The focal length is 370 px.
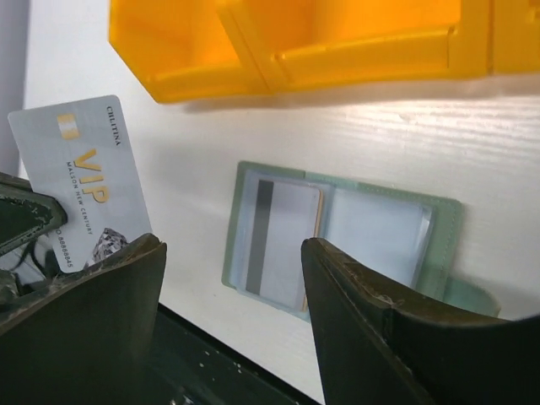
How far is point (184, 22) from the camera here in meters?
0.301

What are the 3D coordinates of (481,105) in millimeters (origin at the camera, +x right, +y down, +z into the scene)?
(111, -51, 200)

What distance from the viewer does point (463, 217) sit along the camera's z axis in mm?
206

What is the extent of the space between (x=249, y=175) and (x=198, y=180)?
0.057 m

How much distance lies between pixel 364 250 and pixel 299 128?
0.312 feet

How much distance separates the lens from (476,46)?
0.165 meters

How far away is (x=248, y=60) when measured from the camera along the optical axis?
0.224 m

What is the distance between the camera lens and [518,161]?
192 mm

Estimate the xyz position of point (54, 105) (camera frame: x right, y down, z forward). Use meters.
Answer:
(-0.100, -0.045, 0.159)

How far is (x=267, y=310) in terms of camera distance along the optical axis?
0.283 m

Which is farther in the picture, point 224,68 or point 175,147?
point 175,147

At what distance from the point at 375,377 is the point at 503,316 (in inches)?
6.22

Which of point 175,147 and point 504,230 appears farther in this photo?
point 175,147

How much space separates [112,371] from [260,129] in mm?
219

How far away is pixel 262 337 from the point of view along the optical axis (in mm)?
286

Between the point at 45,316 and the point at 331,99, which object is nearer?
the point at 45,316

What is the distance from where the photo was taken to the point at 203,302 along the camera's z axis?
32.3 cm
